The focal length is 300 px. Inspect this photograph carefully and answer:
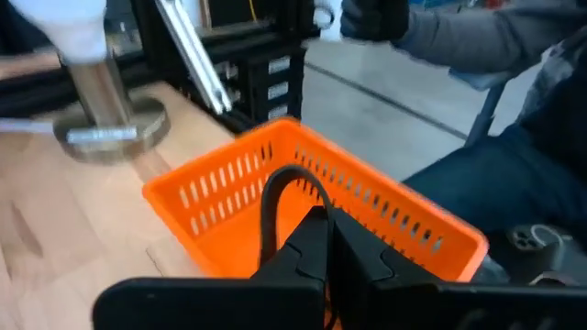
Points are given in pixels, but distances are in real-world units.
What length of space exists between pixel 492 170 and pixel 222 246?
1.929 ft

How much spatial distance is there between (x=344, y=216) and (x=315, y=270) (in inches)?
1.44

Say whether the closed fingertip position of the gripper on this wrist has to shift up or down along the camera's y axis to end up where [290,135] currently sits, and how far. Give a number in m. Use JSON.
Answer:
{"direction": "up", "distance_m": 0.043}

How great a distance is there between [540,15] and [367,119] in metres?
1.244

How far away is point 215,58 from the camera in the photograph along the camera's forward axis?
1.354ft

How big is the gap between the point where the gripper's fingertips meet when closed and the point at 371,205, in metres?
0.096

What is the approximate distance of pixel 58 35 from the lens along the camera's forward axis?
0.211m

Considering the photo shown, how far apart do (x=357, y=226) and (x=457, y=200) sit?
577mm

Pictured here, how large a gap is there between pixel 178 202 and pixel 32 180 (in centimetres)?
15.5

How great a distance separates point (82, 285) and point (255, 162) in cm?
13.1

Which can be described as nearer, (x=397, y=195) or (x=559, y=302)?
(x=559, y=302)

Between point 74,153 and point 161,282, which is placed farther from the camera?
point 74,153

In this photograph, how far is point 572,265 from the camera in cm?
14.5

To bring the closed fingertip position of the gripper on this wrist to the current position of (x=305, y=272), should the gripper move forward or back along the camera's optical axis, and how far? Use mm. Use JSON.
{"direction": "back", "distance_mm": 48}

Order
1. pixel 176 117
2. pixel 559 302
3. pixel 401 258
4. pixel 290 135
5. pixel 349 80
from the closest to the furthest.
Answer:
pixel 559 302 < pixel 401 258 < pixel 290 135 < pixel 176 117 < pixel 349 80

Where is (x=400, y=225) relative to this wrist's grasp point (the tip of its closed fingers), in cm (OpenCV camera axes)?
(5.6, 1.8, 7.8)

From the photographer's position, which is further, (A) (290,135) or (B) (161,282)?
(A) (290,135)

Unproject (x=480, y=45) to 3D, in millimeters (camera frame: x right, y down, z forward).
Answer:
(308, -204, 492)

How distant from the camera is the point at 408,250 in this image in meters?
0.190

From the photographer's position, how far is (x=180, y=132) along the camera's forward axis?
0.986ft

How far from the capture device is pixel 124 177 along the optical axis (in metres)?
0.249

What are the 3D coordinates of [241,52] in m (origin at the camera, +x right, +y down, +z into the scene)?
(-0.079, -0.167, 0.432)

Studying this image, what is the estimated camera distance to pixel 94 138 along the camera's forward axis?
10.01 inches

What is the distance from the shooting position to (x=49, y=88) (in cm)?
31.1

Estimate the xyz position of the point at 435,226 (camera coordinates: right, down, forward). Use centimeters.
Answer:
(8.1, 3.5, 17.2)

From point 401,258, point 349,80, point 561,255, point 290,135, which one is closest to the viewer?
point 401,258

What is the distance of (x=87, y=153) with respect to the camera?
0.250 m
